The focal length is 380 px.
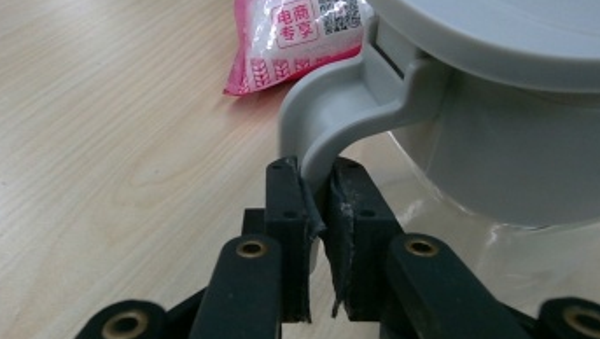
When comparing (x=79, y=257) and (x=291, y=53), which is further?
(x=291, y=53)

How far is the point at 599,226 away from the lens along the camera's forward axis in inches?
6.67

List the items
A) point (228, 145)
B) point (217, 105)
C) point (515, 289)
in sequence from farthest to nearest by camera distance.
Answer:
point (217, 105), point (228, 145), point (515, 289)

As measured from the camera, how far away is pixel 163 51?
0.885 feet

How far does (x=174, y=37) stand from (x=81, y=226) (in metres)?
0.17

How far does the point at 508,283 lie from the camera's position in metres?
0.14

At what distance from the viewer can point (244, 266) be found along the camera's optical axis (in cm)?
6.6

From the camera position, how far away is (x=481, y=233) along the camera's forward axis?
0.550 feet

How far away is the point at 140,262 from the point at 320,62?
0.14m

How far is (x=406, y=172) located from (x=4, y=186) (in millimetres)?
209

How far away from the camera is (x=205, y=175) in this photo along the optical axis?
0.19 metres

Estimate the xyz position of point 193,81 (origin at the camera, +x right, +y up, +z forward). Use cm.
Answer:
(-7.0, 5.8, 24.6)

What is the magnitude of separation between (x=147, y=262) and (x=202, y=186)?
45mm

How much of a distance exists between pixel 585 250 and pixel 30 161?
0.27m

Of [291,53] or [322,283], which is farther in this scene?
[291,53]

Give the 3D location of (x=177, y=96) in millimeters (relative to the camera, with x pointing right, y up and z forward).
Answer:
(-78, 46, 235)

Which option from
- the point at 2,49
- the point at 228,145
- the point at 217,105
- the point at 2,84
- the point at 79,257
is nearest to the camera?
the point at 79,257

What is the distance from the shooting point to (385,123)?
0.09m

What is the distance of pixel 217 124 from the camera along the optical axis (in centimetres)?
21.8

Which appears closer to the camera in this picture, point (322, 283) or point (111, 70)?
point (322, 283)

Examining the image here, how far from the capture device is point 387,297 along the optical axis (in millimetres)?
77

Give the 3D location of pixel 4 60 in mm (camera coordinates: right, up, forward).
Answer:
(-222, 82, 270)

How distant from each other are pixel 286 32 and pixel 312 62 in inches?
0.89
